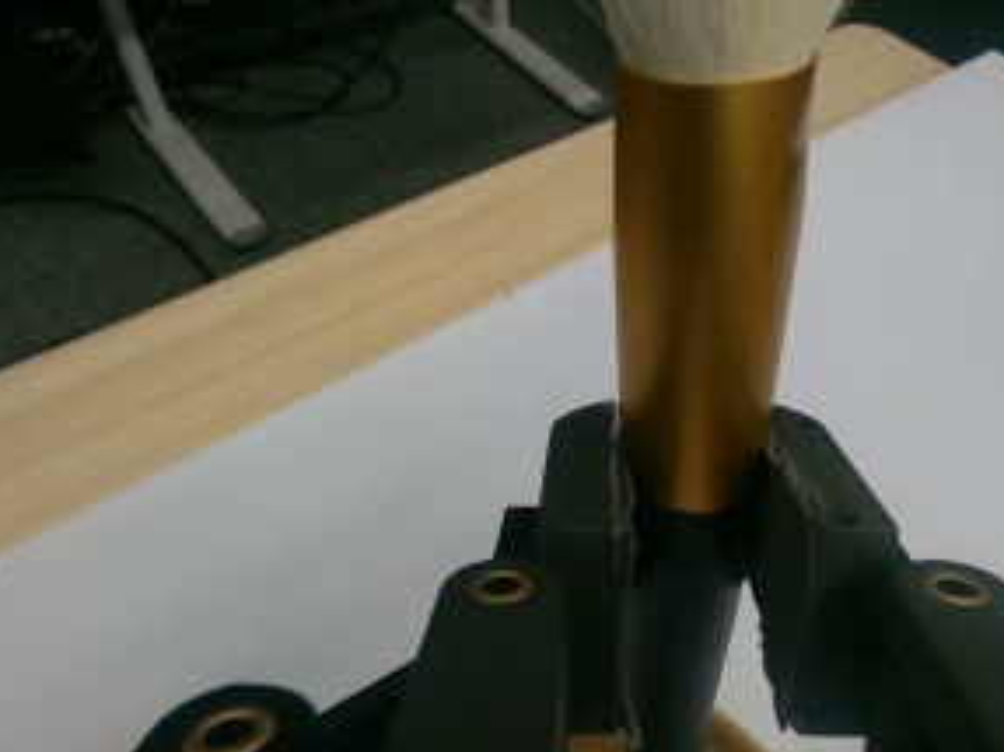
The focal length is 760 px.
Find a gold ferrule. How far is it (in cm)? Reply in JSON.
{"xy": [711, 138], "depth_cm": 6.9}
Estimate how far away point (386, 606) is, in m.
0.242
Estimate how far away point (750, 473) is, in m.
0.092
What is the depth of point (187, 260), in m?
1.263
